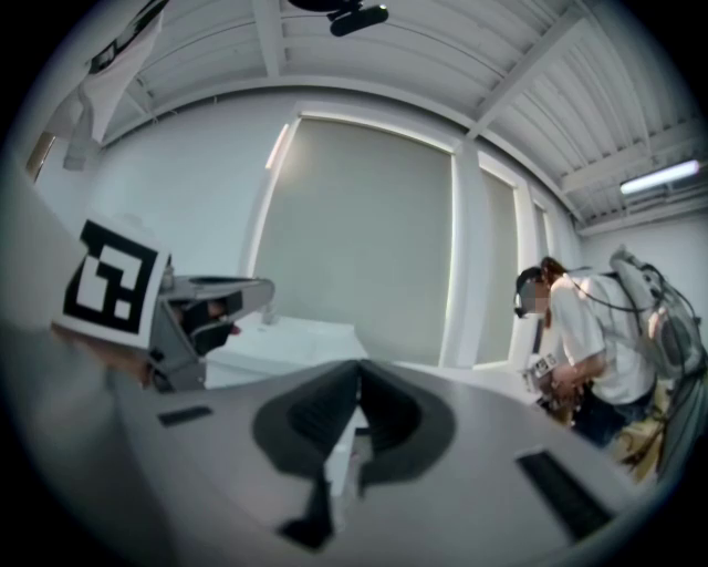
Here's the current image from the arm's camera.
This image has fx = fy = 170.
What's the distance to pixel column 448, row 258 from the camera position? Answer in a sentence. Along the camera's viewing axis, pixel column 448, row 258 is 127.6 centimeters out.
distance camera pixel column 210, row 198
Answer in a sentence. The distance between the lens and pixel column 210, row 198 is 88.6 centimeters.
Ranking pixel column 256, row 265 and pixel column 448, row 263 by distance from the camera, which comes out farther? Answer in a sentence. Looking at pixel column 256, row 265 and pixel column 448, row 263, the one further back is pixel column 448, row 263.
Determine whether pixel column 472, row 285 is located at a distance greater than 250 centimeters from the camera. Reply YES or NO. NO
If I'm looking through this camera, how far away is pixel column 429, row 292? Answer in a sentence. Pixel column 429, row 292 lies at roughly 124.1 centimeters from the camera.
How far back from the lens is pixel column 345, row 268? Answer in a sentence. The distance between the camera and pixel column 345, row 268 comes out to 116.6 centimeters.
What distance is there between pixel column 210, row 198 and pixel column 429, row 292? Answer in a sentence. Between pixel column 210, row 198 and pixel column 429, row 292, the distance is 178.2 centimeters.
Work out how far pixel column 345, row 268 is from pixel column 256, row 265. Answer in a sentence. The 3D distance between pixel column 345, row 268 and pixel column 256, row 265 comes to 65.0 centimeters.
